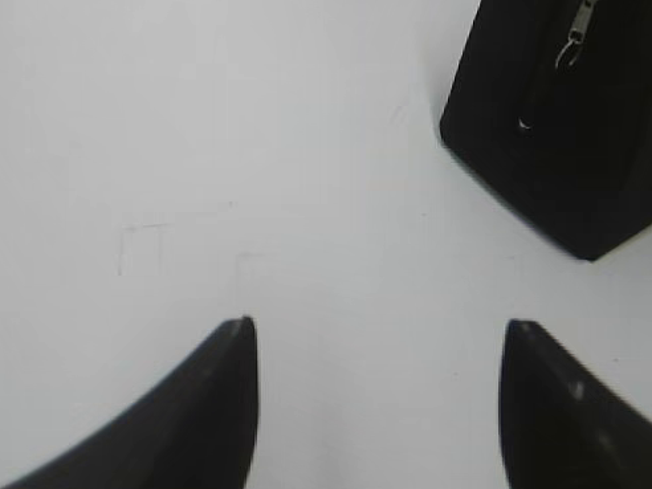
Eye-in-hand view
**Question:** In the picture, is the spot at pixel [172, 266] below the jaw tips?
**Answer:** no

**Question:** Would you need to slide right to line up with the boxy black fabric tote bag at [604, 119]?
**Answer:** yes

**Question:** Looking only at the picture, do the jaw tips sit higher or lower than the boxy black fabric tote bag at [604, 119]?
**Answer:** lower

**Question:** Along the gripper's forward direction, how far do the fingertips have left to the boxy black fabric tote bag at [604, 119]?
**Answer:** 251 millimetres

